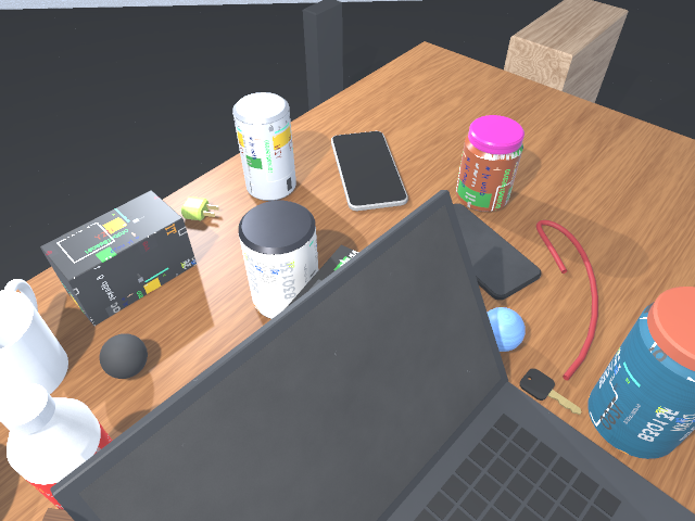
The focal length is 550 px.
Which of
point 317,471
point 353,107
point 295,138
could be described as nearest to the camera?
point 317,471

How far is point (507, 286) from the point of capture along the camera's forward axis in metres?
0.599

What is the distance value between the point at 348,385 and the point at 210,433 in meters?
0.105

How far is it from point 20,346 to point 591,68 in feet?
5.243

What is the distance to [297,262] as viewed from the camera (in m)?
0.515

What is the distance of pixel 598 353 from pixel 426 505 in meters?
0.243

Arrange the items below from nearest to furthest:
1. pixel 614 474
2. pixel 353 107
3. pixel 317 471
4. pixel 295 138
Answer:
pixel 317 471 < pixel 614 474 < pixel 295 138 < pixel 353 107

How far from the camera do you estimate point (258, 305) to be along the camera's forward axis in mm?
570

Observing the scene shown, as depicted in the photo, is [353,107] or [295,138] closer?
[295,138]

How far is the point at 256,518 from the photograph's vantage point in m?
0.352

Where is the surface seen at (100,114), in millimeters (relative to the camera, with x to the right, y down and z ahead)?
(-1132, -669, 2502)

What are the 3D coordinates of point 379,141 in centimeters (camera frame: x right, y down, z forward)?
(4.6, -17.1, 78.4)

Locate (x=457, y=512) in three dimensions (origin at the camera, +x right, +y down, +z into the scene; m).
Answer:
(0.087, 0.200, 0.433)

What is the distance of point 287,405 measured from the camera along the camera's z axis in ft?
1.173

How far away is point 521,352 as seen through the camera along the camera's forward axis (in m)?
0.551

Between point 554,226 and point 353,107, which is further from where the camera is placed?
point 353,107

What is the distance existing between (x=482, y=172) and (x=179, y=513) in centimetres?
48.6

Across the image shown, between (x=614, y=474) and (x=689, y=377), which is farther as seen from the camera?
(x=614, y=474)

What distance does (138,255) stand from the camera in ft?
1.851

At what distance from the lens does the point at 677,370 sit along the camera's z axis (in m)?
0.387

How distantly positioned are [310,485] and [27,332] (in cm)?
28.5

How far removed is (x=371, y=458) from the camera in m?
0.412

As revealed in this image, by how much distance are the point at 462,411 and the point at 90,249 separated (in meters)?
0.392
